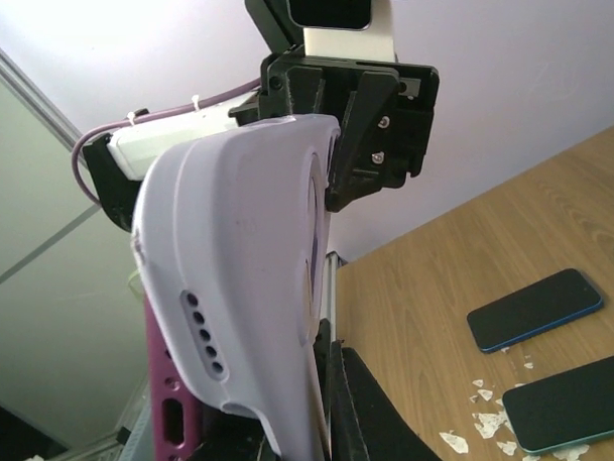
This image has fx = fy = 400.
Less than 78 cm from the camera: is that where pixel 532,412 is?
Yes.
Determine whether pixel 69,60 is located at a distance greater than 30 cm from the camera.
Yes.
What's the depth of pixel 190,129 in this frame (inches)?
About 14.9 in.
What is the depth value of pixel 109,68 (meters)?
About 0.730 m.
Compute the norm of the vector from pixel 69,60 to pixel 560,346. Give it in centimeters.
About 89.6 cm.
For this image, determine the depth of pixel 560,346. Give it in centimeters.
About 42.7 cm.
